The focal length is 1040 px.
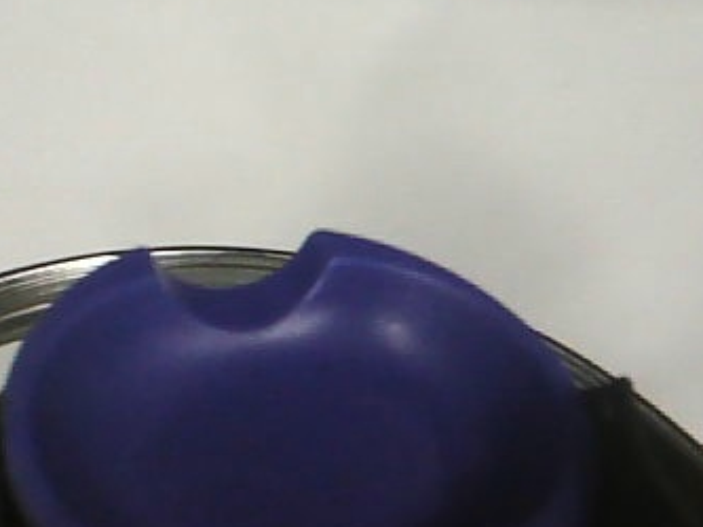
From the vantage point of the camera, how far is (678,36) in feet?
1.26

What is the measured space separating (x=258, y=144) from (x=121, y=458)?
0.28m

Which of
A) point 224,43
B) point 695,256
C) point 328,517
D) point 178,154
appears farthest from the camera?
point 695,256

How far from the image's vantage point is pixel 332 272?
0.409 ft

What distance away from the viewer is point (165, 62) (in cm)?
34.8

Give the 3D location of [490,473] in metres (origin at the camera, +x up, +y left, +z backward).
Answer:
(-0.021, -0.014, -0.110)

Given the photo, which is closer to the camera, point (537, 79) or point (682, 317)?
point (537, 79)

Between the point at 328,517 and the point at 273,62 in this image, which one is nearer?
the point at 328,517

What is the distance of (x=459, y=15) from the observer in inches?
14.20

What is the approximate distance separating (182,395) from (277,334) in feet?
0.04

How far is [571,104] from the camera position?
392 mm

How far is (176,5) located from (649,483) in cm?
27.8

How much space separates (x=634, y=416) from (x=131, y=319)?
0.05m

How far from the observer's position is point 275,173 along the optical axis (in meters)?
0.39

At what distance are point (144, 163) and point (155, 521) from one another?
0.28 metres

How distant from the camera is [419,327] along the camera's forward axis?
0.12 meters

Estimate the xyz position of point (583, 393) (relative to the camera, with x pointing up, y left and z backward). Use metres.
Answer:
(-0.013, -0.024, -0.112)

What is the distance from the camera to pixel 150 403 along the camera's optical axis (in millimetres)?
111

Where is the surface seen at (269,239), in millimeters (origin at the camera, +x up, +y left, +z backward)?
(9, 32, -403)

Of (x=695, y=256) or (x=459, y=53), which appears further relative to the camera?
(x=695, y=256)

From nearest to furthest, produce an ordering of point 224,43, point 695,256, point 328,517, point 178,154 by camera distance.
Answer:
1. point 328,517
2. point 224,43
3. point 178,154
4. point 695,256

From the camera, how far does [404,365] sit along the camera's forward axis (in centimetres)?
11.9

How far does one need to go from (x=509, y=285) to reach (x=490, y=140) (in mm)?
73
